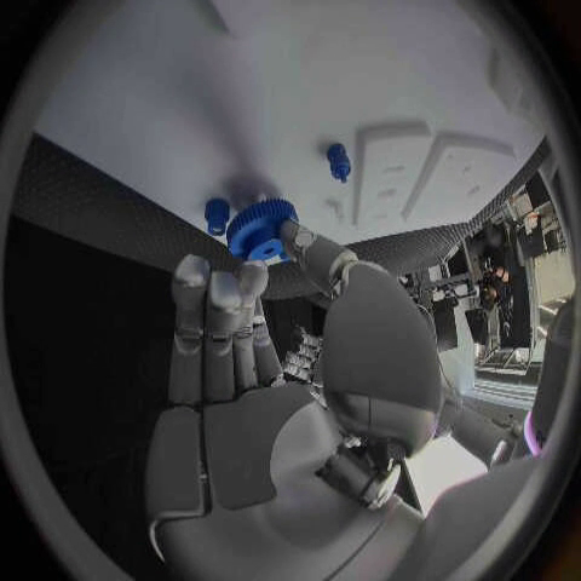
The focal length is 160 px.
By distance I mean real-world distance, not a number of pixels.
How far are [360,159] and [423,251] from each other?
33.0cm

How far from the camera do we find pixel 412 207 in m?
0.138

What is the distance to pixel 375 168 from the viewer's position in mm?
96

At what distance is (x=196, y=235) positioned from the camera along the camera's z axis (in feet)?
0.564

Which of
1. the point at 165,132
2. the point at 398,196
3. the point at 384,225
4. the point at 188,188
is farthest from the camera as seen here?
the point at 384,225

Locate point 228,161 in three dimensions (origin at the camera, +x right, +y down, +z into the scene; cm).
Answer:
(-3.8, -6.8, 9.2)

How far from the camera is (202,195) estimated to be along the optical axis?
11.5cm

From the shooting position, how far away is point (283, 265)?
0.305 m

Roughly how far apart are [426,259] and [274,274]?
0.421 meters

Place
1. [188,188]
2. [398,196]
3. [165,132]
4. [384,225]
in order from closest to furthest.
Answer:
[165,132] < [188,188] < [398,196] < [384,225]

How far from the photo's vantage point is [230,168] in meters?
0.098

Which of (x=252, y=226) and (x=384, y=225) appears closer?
(x=252, y=226)

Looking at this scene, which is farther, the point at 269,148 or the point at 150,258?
the point at 150,258

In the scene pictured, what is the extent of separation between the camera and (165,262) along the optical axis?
21.7 cm

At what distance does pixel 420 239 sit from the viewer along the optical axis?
0.768ft

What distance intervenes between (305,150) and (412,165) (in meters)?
0.084

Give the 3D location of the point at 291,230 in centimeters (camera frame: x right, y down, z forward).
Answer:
(0.4, -3.2, 10.7)

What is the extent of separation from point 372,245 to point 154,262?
0.357 metres

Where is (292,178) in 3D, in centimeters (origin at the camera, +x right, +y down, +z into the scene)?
(0.5, -6.9, 11.5)

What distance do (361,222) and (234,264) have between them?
7.97 inches

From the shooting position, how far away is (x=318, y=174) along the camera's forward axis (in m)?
0.113

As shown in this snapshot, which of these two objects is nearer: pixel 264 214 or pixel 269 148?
pixel 269 148

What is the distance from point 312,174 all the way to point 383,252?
24.5 cm
